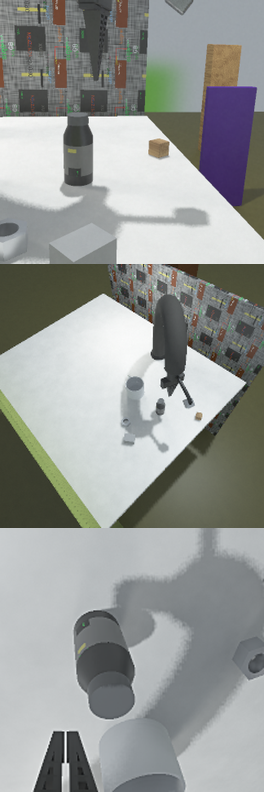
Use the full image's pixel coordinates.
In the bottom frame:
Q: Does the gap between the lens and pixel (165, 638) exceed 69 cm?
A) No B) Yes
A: A
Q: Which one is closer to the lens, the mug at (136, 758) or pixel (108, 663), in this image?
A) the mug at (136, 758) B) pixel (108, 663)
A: B
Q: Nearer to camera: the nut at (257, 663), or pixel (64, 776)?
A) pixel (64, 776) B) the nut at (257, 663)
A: B
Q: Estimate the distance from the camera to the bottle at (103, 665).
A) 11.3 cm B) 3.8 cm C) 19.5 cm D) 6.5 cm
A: C
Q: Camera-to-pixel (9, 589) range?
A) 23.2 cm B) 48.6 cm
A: A
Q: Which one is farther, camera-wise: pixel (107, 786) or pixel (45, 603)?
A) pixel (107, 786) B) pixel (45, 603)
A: A
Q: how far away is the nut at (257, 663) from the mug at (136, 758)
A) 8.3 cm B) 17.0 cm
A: B
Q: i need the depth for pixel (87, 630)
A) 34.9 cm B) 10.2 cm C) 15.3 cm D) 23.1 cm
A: D
